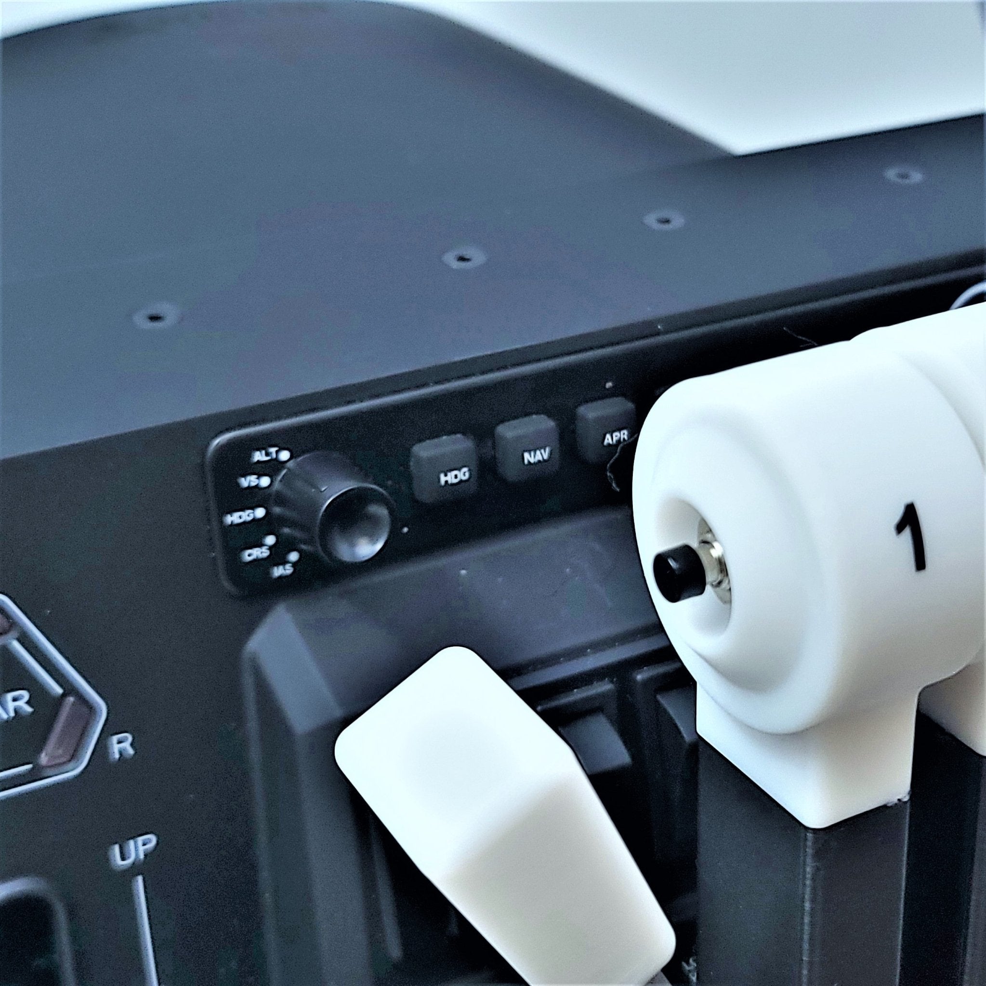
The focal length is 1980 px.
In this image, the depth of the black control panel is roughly 344 mm.
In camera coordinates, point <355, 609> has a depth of 349 mm.
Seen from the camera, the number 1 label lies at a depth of 294 mm.
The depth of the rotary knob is 328 mm.
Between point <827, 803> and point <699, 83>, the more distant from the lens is point <699, 83>.
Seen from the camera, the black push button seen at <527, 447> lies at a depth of 350 mm.
